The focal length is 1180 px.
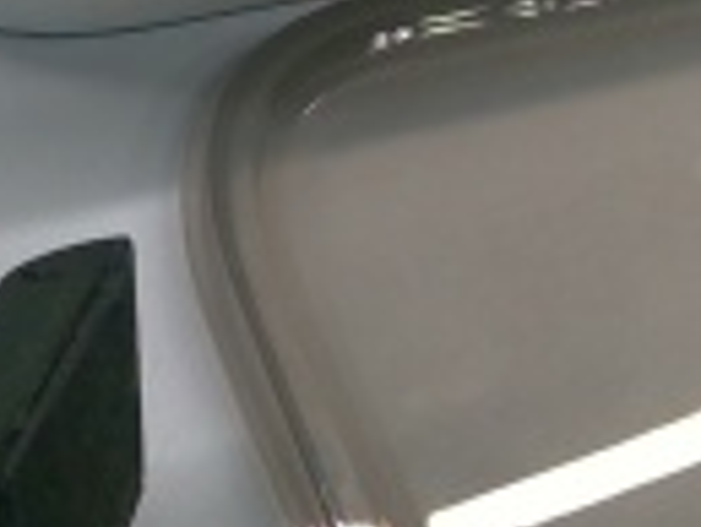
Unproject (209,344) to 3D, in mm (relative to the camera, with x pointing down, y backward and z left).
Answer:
(9, -133, 16)

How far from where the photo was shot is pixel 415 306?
0.462ft

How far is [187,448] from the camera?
0.127 m

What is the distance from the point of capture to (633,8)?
174mm

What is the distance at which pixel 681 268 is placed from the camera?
15.0cm

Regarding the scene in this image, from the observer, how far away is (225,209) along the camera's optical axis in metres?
0.142

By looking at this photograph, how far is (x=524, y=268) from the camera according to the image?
0.480 feet

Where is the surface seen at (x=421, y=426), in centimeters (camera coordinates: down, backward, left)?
(1.8, -13.2, -0.8)

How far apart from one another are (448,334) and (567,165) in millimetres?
32

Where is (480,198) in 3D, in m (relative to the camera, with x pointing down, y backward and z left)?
(-0.008, -0.151, -0.017)

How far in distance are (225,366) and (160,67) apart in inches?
1.72

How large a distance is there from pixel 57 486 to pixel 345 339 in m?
0.067

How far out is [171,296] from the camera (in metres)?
0.136

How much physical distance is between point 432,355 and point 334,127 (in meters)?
0.034

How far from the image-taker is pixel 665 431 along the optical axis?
137 millimetres

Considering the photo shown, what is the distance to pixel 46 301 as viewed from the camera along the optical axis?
84mm
